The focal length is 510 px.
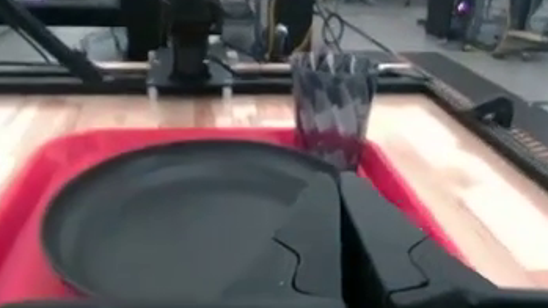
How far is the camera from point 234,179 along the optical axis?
0.49 meters

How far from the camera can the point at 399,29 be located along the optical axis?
5084 millimetres

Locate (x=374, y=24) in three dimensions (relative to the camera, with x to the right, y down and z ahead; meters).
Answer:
(1.020, -1.317, 5.057)

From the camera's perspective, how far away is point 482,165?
0.56 metres

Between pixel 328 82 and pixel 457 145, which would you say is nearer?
pixel 328 82

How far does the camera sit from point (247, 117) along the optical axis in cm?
66.7

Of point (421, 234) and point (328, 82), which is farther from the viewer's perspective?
point (328, 82)

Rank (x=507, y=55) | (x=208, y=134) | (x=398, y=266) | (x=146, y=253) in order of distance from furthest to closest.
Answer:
(x=507, y=55), (x=208, y=134), (x=146, y=253), (x=398, y=266)

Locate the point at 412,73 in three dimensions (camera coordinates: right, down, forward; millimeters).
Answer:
(225, -132, 818)

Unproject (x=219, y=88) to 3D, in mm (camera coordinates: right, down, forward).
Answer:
(-80, -96, 738)

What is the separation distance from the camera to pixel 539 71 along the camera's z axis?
408.2cm

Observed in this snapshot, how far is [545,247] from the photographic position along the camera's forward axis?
425 millimetres

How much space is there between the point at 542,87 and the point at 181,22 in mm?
3674

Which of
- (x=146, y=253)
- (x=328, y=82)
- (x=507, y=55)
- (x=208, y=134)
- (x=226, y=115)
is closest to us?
(x=146, y=253)

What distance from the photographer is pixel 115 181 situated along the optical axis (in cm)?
45.0

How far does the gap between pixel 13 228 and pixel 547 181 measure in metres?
0.50

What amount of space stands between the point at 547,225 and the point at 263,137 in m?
0.30

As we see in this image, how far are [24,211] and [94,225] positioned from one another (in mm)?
72

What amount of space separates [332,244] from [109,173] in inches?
15.93

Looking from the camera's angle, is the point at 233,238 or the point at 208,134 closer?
the point at 233,238

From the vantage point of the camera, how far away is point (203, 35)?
717 millimetres

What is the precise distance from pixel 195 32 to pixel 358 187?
655 mm

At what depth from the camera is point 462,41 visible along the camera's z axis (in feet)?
15.63
